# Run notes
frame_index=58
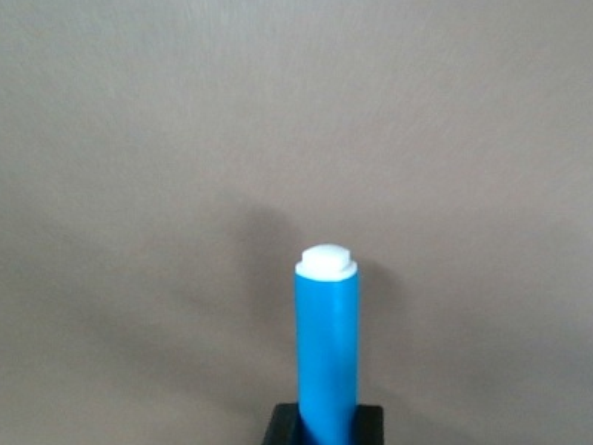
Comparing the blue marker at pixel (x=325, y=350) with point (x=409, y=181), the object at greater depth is point (x=409, y=181).
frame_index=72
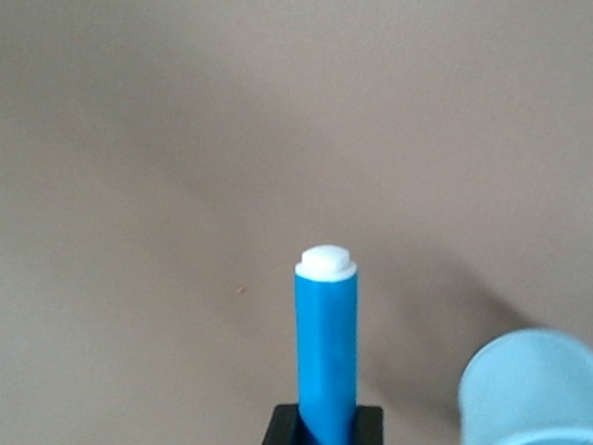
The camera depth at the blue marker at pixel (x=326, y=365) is 14 cm.
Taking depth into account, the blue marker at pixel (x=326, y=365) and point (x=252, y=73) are 20 cm apart.
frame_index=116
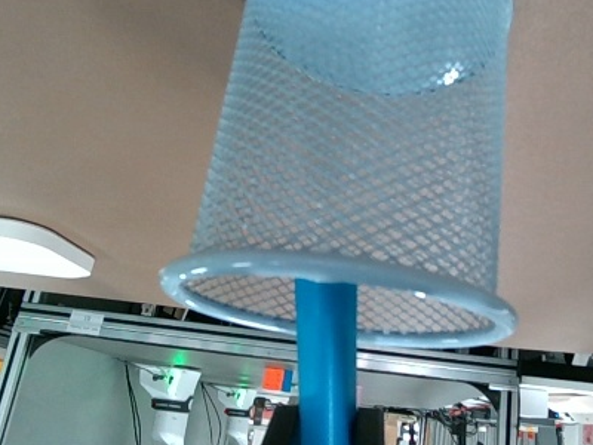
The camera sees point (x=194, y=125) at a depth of 27 cm.
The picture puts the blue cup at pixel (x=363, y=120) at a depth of 12 cm.
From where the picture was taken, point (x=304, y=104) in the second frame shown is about 30 cm away.
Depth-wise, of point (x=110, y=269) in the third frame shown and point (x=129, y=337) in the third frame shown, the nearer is point (x=110, y=269) in the third frame shown.
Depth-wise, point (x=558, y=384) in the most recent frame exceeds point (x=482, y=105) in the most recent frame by 111 cm.
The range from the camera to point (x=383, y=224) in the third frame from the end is 17 cm.
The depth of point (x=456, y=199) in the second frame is 29 cm.
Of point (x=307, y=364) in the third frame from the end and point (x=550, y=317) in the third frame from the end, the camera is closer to point (x=307, y=364) in the third frame from the end.
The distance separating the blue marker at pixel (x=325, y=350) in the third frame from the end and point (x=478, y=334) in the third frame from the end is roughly 6 cm.
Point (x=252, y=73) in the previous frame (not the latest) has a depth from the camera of 30 cm.
